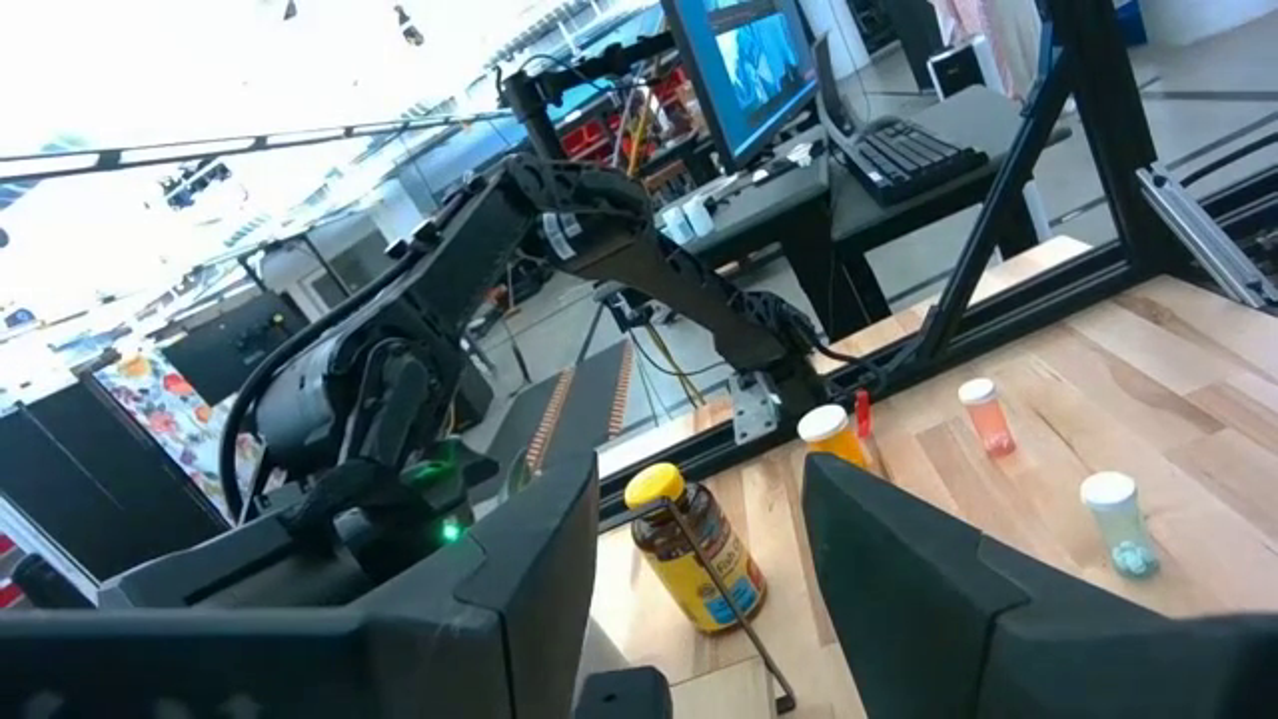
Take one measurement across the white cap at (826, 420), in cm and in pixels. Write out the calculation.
True size ≈ 4.7 cm
Opposite edges: (798, 434), (845, 411)
Size in pixels = sqrt((845 - 798)^2 + (434 - 411)^2) = 52 px
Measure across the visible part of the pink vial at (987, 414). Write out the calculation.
True size ≈ 6.5 cm
Opposite edges: (971, 380), (1006, 452)
Size in pixels = sqrt((1006 - 971)^2 + (452 - 380)^2) = 80 px
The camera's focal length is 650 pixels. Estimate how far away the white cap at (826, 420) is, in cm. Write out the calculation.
Distance from the camera = focal length * true size / size in pixels = 650 * 4.7 / 52 = 58.8 cm
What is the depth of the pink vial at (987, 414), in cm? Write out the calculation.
Distance from the camera = focal length * true size / size in pixels = 650 * 6.5 / 80 = 52.8 cm
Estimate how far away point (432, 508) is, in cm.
28.0
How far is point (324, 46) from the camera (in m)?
4.126
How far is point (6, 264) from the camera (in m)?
3.554
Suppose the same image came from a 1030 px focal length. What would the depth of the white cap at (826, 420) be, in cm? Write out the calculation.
Distance from the camera = focal length * true size / size in pixels = 1030 * 4.7 / 52 = 93.1 cm
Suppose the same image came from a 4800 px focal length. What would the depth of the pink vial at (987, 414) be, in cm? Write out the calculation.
Distance from the camera = focal length * true size / size in pixels = 4800 * 6.5 / 80 = 390.0 cm
